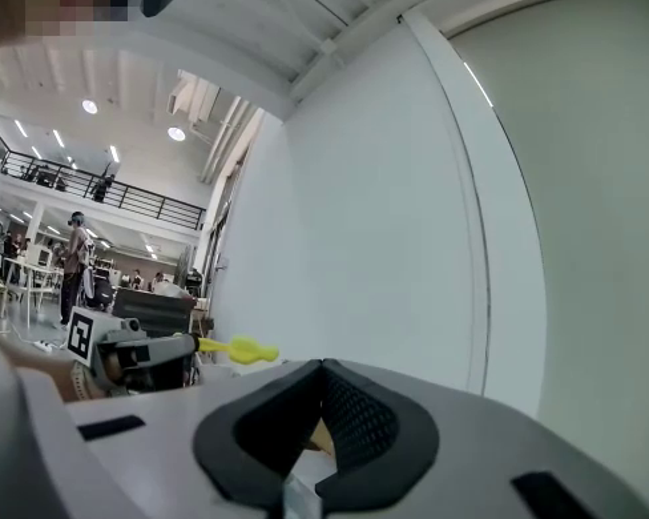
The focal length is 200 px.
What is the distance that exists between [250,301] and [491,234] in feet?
3.699

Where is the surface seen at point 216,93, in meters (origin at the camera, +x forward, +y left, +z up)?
(3.612, 2.533, 3.914)

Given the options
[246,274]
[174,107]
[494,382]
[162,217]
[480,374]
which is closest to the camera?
[494,382]

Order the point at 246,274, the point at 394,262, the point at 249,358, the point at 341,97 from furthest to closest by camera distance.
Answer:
the point at 246,274 > the point at 341,97 > the point at 394,262 > the point at 249,358

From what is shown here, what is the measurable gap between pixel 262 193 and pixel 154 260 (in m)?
7.327

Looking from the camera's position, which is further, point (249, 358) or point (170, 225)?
point (170, 225)

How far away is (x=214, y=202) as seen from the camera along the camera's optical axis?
18.065ft

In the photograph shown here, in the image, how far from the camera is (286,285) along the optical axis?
2.763 ft

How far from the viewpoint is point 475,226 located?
1.140 feet

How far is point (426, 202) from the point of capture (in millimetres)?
451

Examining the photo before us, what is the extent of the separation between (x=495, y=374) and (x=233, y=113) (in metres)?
5.532

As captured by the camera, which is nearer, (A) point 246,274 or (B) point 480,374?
(B) point 480,374

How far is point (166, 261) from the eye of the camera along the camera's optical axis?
6.073 metres

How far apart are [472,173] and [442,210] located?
0.108 m

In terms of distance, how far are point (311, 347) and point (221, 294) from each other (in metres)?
1.397

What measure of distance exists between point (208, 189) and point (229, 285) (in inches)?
242.57

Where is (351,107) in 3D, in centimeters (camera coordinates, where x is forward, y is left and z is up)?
(81.6, -12.8, 71.9)

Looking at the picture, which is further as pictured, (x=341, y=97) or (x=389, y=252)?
(x=341, y=97)

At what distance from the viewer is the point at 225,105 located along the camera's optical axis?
4002mm

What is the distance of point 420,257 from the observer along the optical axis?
43.2cm

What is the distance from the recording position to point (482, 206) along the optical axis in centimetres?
32.9

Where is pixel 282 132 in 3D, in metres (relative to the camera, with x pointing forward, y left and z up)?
(1.526, 0.353, 1.077)

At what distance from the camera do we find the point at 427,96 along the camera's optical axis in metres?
0.504
